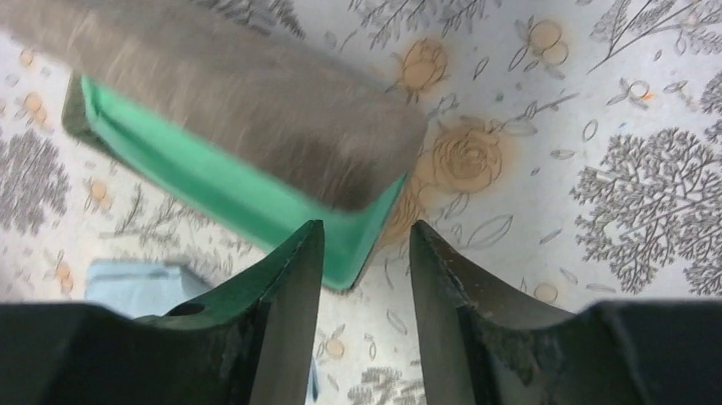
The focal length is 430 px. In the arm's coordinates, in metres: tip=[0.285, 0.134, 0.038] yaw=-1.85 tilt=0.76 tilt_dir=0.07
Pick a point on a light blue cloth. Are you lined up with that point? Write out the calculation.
Light blue cloth: pixel (140, 289)
Where the gripper would land if lowered straight down: (381, 216)
Offset right in the picture ≈ -0.140 m
Offset up in the picture ≈ -0.057 m
Picture right, in the arm's axes = (cos(yaw), sin(yaw)) = (cos(-1.85), sin(-1.85)) = (-0.276, -0.961)
Picture up, in the arm's axes = (-sin(yaw), cos(yaw)) = (0.961, -0.276)
Move = offset right · picture right + offset up · picture up = -0.140 · (-0.276, -0.961) + (-0.057) · (0.961, -0.276) = (-0.016, 0.150) m
Target = tip + move = (0.285, 0.134) + (-0.016, 0.150) = (0.269, 0.284) m
Distance to move = √((-0.016)² + 0.150²) = 0.151 m
Lined up (within 0.02 m)? 0.151 ≥ 0.02, so no
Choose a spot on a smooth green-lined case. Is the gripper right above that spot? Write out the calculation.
Smooth green-lined case: pixel (237, 196)
Where the gripper would land if lowered straight down: (381, 216)
Offset right in the picture ≈ -0.072 m
Offset up in the picture ≈ 0.000 m
Picture right, in the arm's axes = (cos(yaw), sin(yaw)) = (cos(-1.85), sin(-1.85)) = (-0.276, -0.961)
Picture up, in the arm's axes = (-sin(yaw), cos(yaw)) = (0.961, -0.276)
Move = offset right · picture right + offset up · picture up = -0.072 · (-0.276, -0.961) + 0.000 · (0.961, -0.276) = (0.020, 0.069) m
Target = tip + move = (0.285, 0.134) + (0.020, 0.069) = (0.305, 0.203) m
Distance to move = √(0.020² + 0.069²) = 0.072 m
Lined up (within 0.02 m)? 0.072 ≥ 0.02, so no
